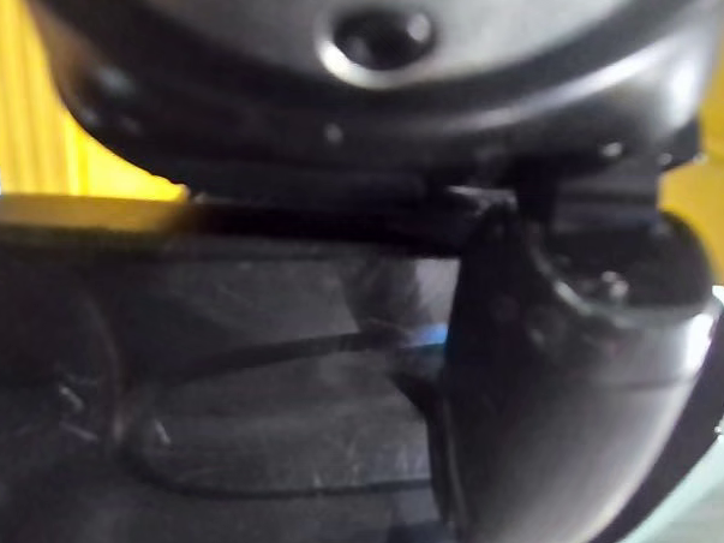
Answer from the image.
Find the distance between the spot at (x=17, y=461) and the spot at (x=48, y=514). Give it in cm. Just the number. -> 1.8
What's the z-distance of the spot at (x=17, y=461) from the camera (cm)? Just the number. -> 8.3
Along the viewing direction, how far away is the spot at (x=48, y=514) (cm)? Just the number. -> 8.9
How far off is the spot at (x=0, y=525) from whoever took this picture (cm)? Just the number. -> 8.9
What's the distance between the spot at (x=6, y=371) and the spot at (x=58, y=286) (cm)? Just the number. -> 2.4
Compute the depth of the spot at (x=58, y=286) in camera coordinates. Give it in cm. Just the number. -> 7.3
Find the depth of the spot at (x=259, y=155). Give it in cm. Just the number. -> 5.4
